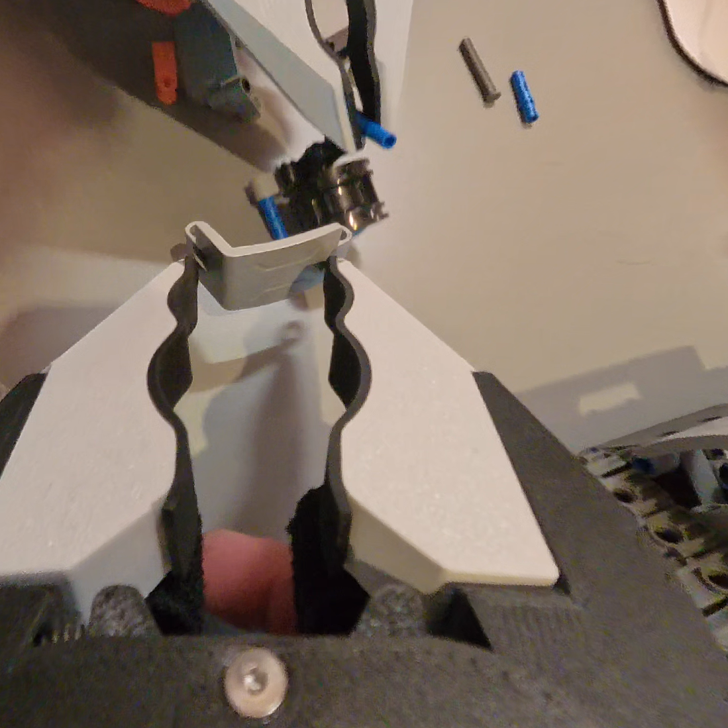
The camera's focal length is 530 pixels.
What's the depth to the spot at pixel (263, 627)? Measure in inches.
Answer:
Around 4.8 inches.
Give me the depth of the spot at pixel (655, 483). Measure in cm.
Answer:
Around 15.5 centimetres.
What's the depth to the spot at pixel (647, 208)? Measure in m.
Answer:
Around 0.245 metres.
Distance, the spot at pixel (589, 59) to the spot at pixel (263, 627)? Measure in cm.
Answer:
Around 27.0 centimetres.
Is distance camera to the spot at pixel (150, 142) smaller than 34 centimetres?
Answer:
Yes.
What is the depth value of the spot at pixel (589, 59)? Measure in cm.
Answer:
Around 25.7 centimetres.
